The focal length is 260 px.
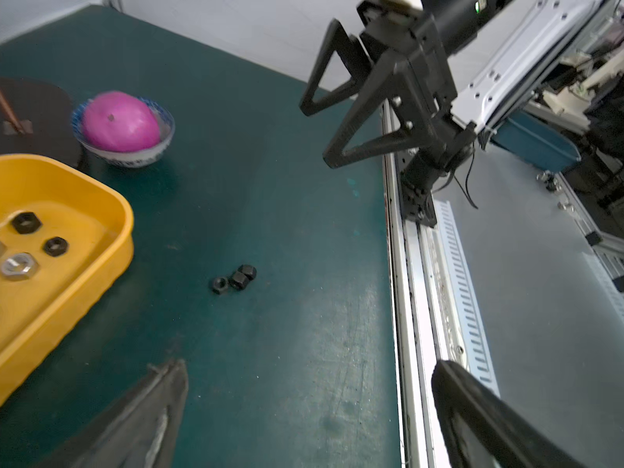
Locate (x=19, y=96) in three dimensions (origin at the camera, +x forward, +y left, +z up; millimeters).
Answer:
(362, 415, 182)

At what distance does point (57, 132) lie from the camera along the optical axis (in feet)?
1.139

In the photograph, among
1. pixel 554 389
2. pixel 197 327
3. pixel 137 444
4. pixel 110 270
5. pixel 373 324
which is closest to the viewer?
pixel 137 444

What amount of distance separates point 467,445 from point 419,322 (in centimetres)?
31.2

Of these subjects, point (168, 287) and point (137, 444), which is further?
point (168, 287)

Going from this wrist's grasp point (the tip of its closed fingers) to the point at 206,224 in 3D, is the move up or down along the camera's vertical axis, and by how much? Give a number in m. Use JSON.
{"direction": "up", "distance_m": 0.061}

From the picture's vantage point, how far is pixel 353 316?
1.140 feet

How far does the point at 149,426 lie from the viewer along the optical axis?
75mm

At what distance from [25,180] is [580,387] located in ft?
2.468

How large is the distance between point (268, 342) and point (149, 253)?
174mm

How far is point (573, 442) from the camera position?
0.340m

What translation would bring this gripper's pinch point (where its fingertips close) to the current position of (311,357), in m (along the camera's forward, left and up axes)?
(0.209, 0.000, -0.085)

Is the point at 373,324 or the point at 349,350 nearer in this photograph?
the point at 349,350

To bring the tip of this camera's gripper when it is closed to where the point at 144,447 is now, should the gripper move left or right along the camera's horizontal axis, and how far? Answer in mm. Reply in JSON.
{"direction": "left", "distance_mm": 46}

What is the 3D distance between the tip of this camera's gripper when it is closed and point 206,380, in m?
0.217

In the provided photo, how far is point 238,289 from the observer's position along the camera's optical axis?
0.320 meters

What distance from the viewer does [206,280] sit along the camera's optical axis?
31.7 cm

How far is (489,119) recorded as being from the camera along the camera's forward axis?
1.385ft

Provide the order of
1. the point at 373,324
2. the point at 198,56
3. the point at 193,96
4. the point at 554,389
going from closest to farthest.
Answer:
the point at 373,324 → the point at 554,389 → the point at 193,96 → the point at 198,56

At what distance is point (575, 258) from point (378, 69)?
2.190 feet

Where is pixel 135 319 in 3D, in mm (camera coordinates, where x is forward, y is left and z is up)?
(275, 184, -84)

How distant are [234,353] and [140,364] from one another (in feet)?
0.289

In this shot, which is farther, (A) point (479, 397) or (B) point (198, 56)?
(B) point (198, 56)

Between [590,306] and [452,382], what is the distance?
24.82 inches

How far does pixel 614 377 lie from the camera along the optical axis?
0.417 metres

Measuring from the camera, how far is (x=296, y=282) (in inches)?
13.78

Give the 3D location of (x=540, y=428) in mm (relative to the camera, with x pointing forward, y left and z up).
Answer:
(336, -286, -228)
